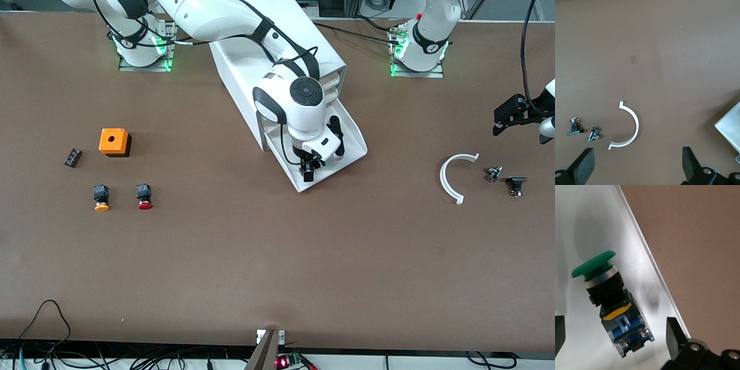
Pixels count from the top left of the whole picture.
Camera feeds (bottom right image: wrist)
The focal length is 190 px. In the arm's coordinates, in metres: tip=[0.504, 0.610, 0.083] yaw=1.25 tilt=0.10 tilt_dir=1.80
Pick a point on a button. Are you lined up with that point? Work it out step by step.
Button: pixel (610, 300)
Where the gripper would land: (617, 322)
Offset right in the picture: about -0.006 m
Offset up in the picture: about 0.027 m
Picture right, in the arm's axes = (cos(yaw), sin(yaw)) = (cos(1.25), sin(1.25)) = (0.315, 0.949)
Picture up, in the arm's axes = (-sin(yaw), cos(yaw)) = (-0.949, 0.315)
Move = offset right * picture right + offset up * picture up = -0.006 * (0.315, 0.949) + 0.027 * (-0.949, 0.315) = (-0.028, 0.003) m
New position = tip + move = (0.504, 0.610) + (-0.028, 0.003) = (0.476, 0.613) m
Length of the move = sqrt((-0.028)^2 + 0.003^2) = 0.028 m
Lined up (within 0.02 m)? 0.028 >= 0.02, so no
